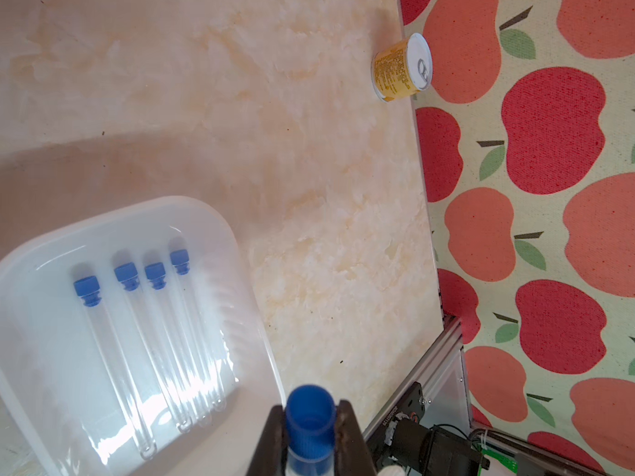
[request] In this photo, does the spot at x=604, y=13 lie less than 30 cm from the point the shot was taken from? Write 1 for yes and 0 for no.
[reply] 0
